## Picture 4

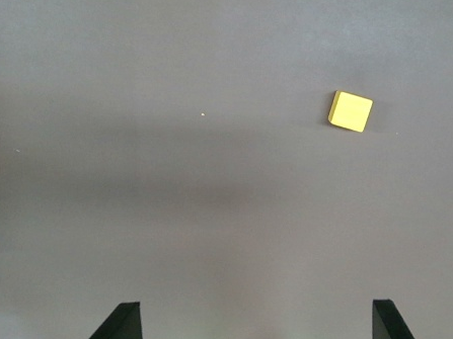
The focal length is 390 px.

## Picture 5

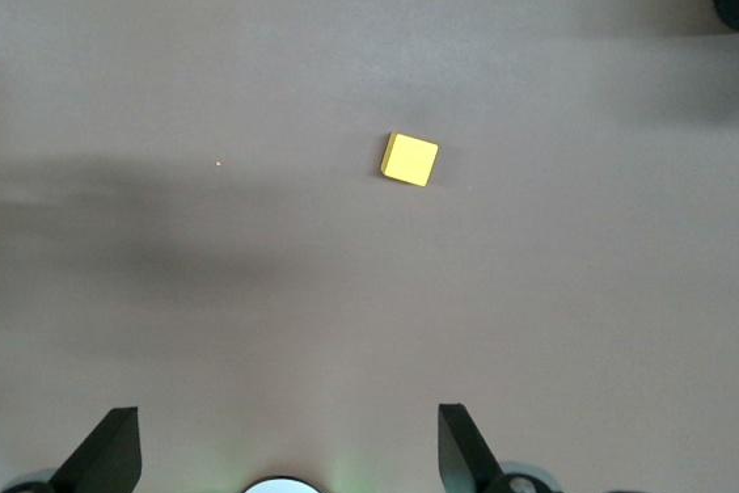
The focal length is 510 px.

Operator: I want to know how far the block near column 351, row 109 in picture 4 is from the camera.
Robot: 22.7 inches.
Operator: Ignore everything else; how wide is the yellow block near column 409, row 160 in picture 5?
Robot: 2.2 inches.
